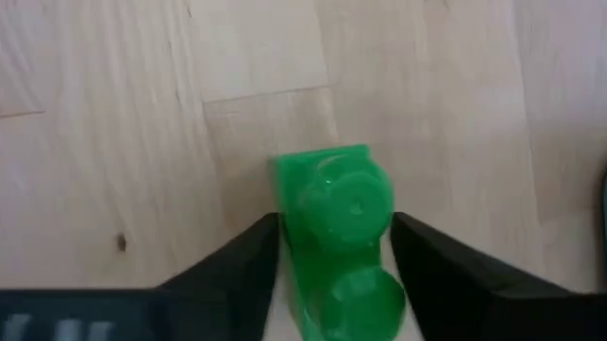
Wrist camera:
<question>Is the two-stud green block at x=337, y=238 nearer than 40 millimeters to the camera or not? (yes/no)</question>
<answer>No.</answer>
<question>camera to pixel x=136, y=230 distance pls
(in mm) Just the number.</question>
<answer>101</answer>
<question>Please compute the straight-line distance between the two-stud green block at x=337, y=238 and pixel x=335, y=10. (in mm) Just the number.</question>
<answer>85</answer>
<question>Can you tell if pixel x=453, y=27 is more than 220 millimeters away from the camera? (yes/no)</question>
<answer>No.</answer>
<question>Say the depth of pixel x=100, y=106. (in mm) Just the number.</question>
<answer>97</answer>
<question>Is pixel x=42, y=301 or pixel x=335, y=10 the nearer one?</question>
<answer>pixel x=42, y=301</answer>
